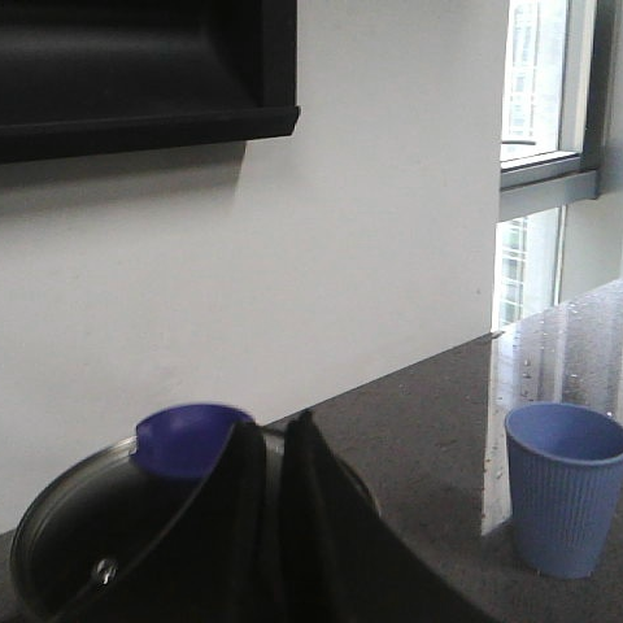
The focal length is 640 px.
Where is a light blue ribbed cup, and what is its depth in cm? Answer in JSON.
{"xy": [557, 525], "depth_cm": 43.2}
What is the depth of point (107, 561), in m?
0.305
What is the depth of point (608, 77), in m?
1.509
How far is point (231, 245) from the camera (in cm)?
57.3
